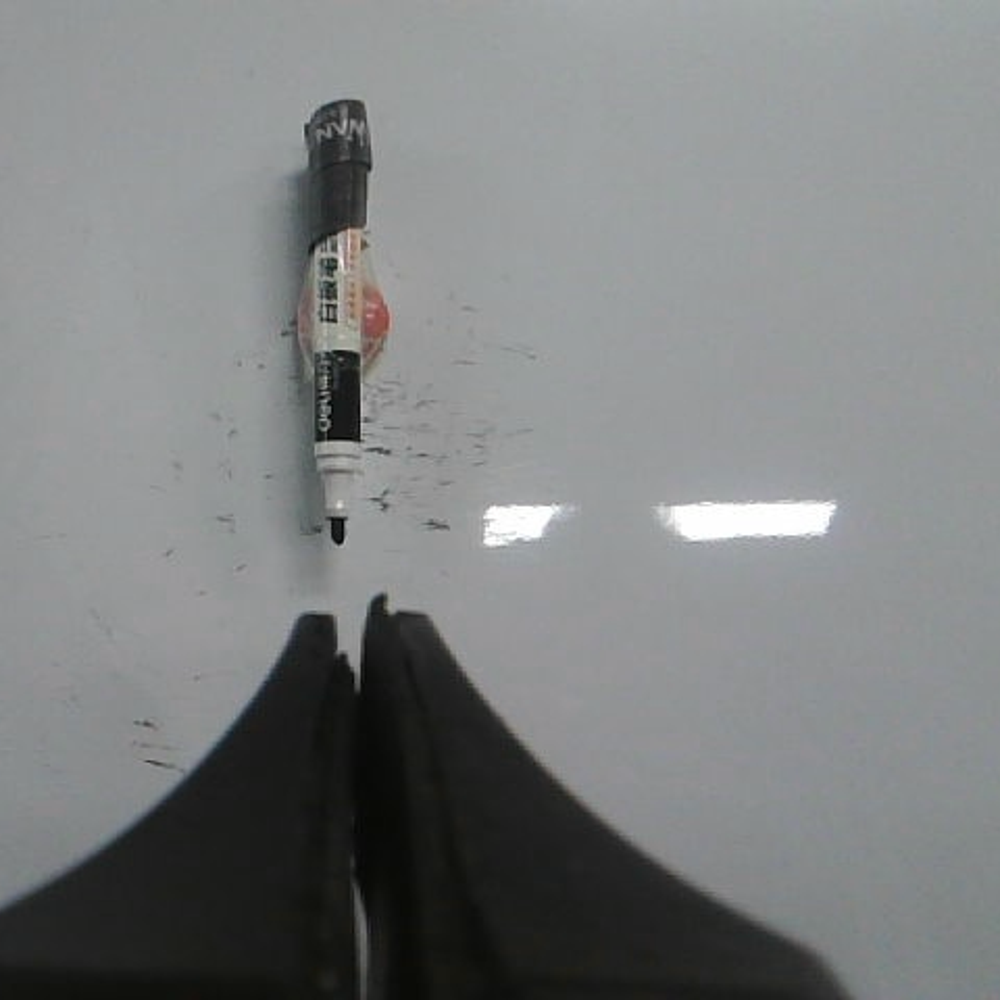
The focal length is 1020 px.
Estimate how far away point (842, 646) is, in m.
0.32
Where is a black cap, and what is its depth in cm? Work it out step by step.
Position in the image: (336, 134)
Opposite edges: (335, 103), (343, 227)
Apparent size = √((343 - 335)² + (227 - 103)²) = 124 px
Actual size ≈ 3.9 cm
Distance from the camera = focal length · actual size / apparent size = 1020 · 3.9 / 124 = 32.1 cm
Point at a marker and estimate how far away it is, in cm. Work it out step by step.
Position in the image: (340, 313)
Opposite edges: (342, 101), (342, 542)
Apparent size = 542 - 101 = 441 px
Actual size ≈ 13.7 cm
Distance from the camera = focal length · actual size / apparent size = 1020 · 13.7 / 441 = 31.7 cm
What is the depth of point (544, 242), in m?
0.34
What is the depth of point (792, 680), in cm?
32.1
